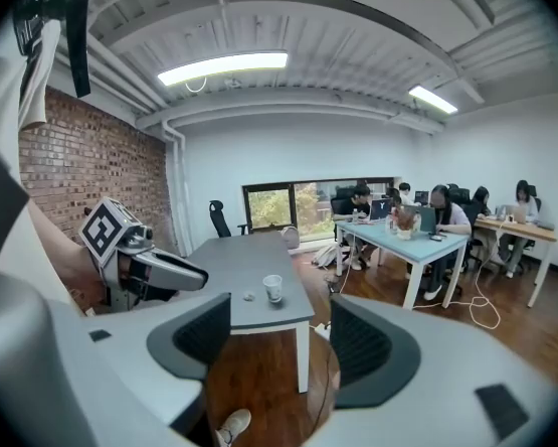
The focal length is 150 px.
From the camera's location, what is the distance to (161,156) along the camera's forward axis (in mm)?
2144

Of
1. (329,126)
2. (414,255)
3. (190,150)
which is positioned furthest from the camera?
(329,126)

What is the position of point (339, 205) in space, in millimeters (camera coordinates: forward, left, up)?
(2154, -896, 260)

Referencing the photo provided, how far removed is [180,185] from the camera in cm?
223.6

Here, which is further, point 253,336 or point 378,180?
point 378,180

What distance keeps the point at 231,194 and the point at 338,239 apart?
1862 millimetres

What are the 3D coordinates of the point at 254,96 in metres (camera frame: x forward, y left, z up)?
(1.663, 0.328, 1.708)

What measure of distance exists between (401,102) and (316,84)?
197.9 cm

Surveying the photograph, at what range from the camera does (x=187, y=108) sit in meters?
1.56

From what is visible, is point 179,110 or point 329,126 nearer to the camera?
point 179,110

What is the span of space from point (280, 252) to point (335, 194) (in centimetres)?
236.3

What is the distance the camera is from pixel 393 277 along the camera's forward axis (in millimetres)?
1657

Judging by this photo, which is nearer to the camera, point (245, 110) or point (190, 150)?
point (245, 110)

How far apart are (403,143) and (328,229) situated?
9.414 feet

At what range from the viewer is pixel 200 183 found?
7.999ft

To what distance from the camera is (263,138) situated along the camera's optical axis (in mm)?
2435

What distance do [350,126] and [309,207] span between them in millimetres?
1896

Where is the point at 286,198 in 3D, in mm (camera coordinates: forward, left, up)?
(2865, -134, 471)

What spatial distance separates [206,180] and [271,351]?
257.3 centimetres

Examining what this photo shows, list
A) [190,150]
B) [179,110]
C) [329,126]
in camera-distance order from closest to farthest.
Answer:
1. [179,110]
2. [190,150]
3. [329,126]

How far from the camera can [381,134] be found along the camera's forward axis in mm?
2696

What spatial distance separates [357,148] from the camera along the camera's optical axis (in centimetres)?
270.0

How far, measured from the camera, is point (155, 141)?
1939 millimetres
